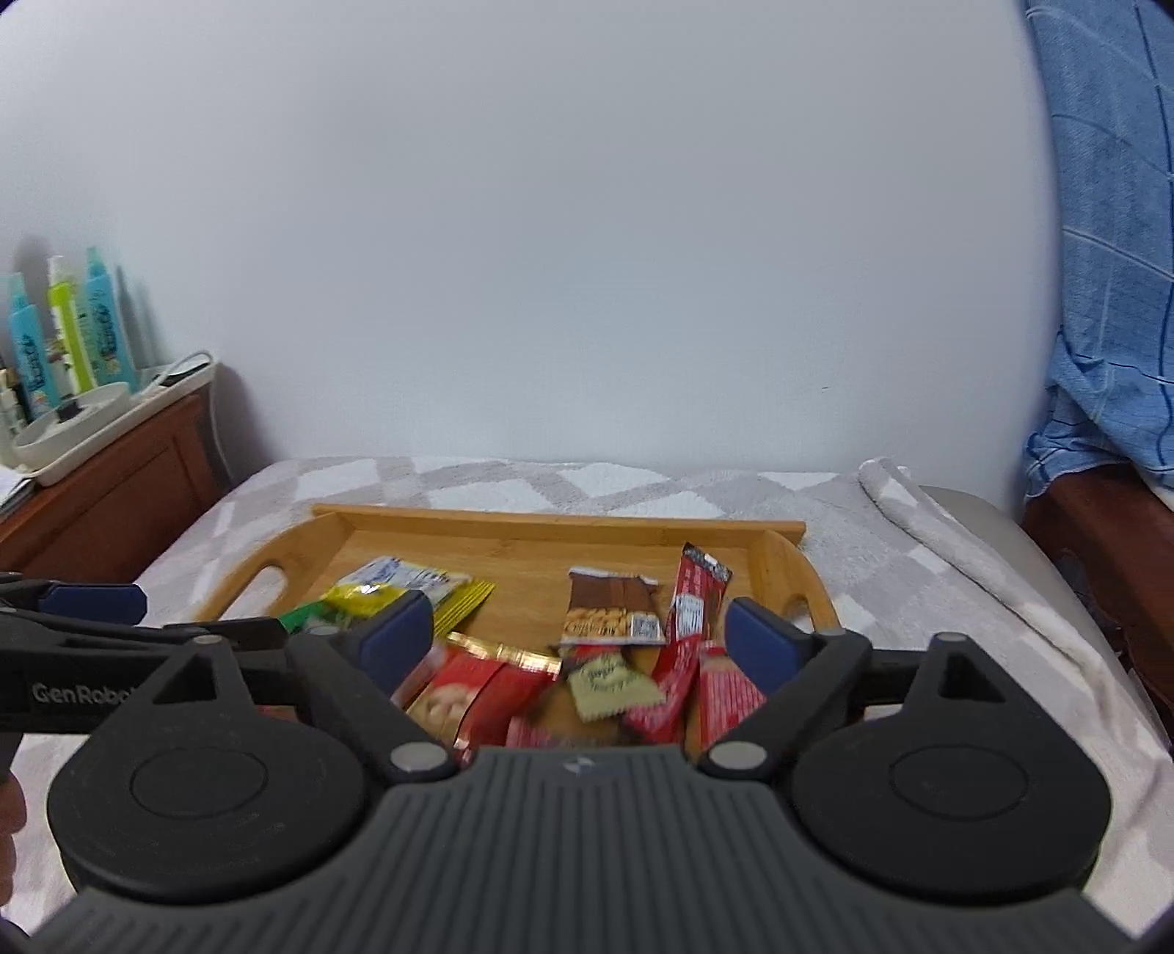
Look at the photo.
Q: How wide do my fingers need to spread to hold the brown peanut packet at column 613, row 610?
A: 4.8 cm.
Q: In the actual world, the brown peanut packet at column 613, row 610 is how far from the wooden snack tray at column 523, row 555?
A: 10.2 cm.
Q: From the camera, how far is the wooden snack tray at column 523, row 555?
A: 37.7 cm.
